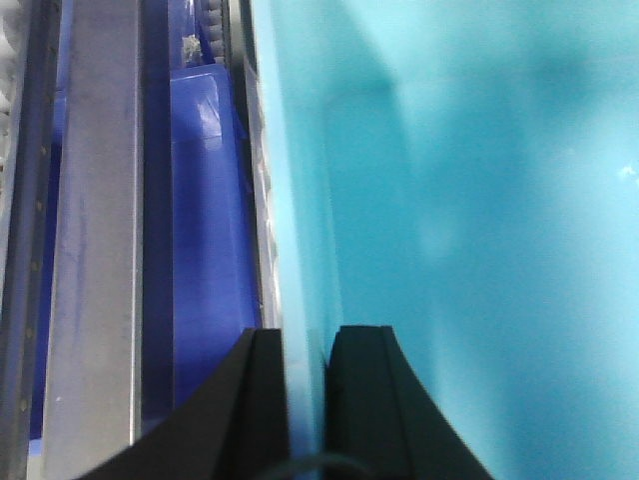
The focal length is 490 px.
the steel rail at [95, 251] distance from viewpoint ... 8.7 in
